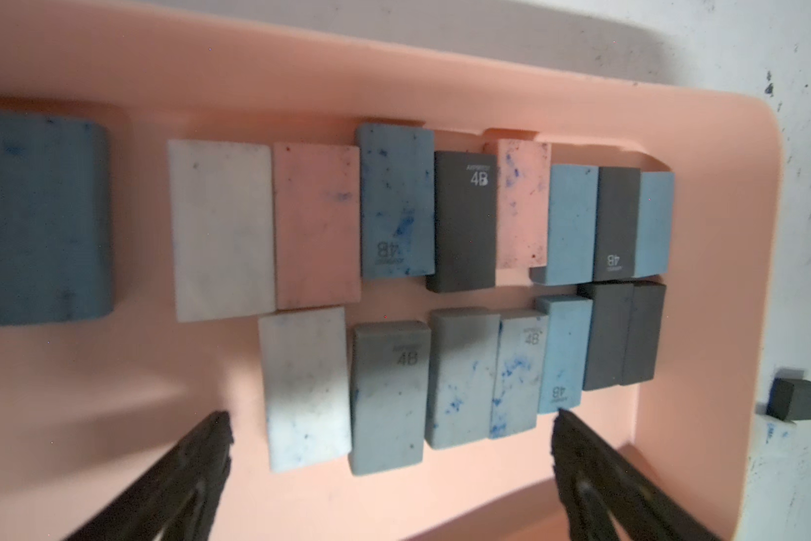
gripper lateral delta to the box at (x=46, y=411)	Left 3.6 in
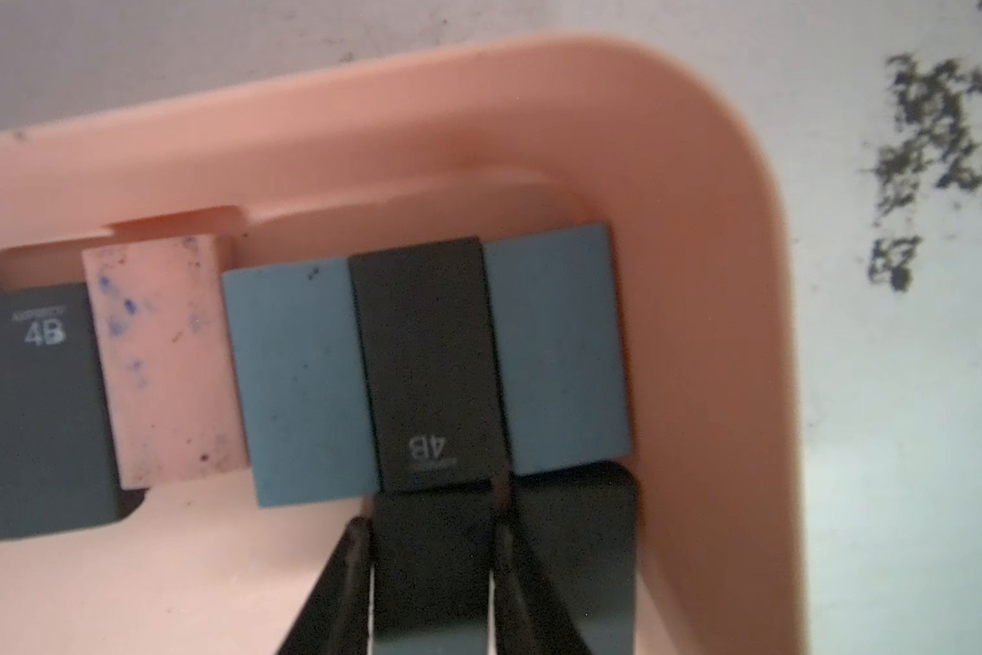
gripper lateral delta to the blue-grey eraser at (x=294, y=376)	Left 1.1 in
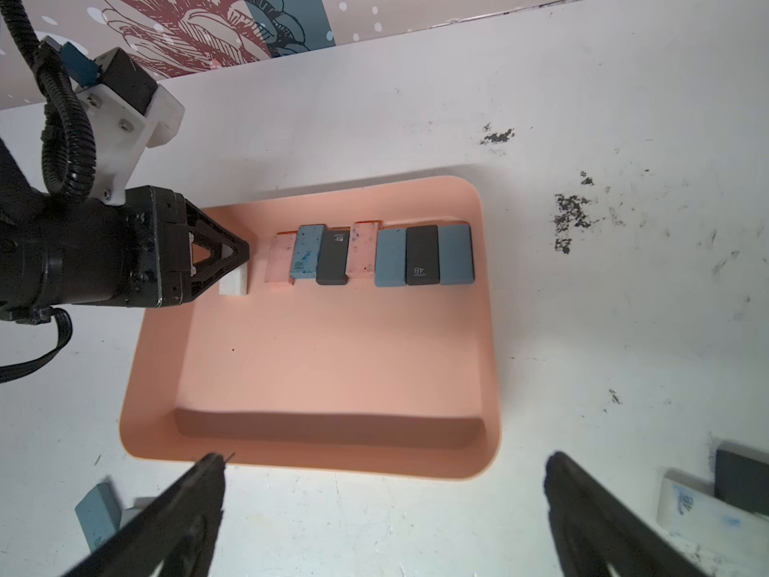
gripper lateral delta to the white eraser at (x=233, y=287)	Left 5.4 in
